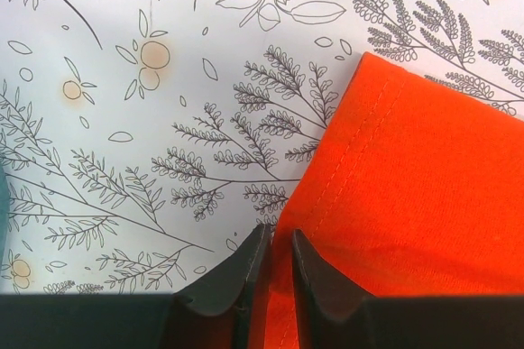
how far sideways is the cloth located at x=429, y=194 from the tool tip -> 6.0 cm to the right, approximately.
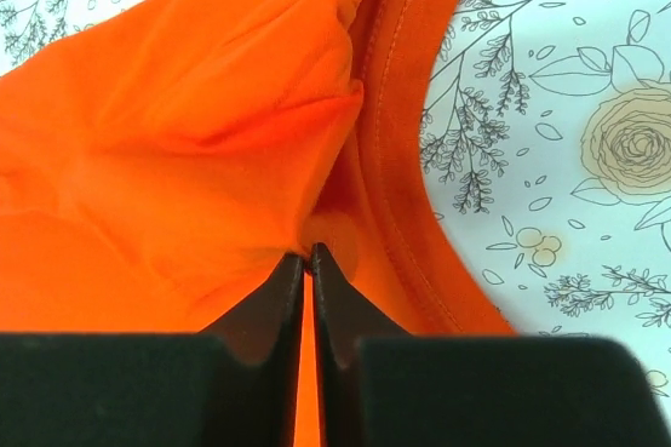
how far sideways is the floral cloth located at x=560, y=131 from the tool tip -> 9.2 cm to the right, approximately.
